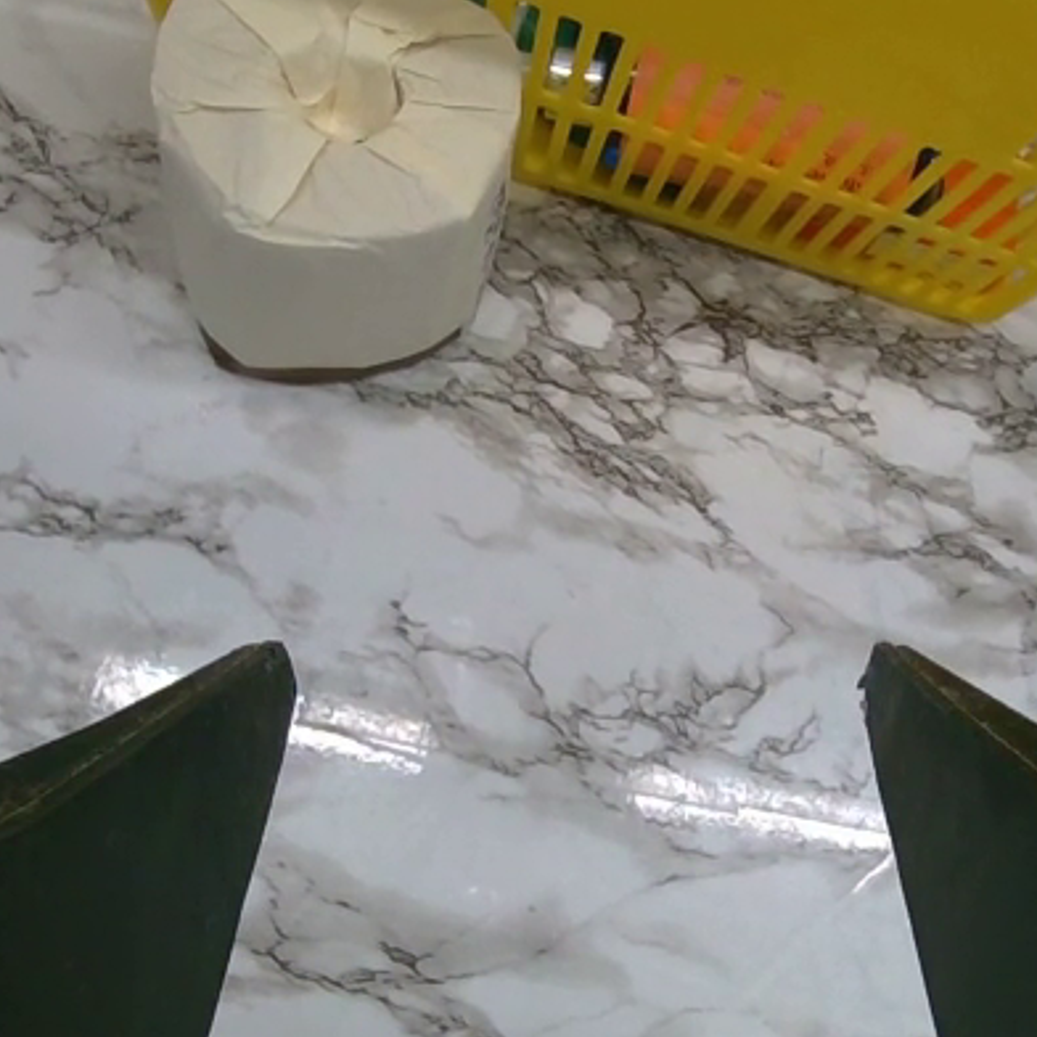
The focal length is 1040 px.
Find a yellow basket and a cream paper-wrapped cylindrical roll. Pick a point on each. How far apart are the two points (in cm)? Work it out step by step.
Yellow basket: at (924, 99), depth ≈ 34.9 cm
Cream paper-wrapped cylindrical roll: at (337, 99), depth ≈ 32.3 cm
Offset in the image plane ≈ 19.2 cm
Depth offset = 34.9 − 32.3 = 2.6 cm
Distance = √(offset in the image plane² + depth offset²) = √(19.2² + 2.6²) = 19.4 cm
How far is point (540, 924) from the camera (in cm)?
36.5
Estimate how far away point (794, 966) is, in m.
0.383
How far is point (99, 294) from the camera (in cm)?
39.2
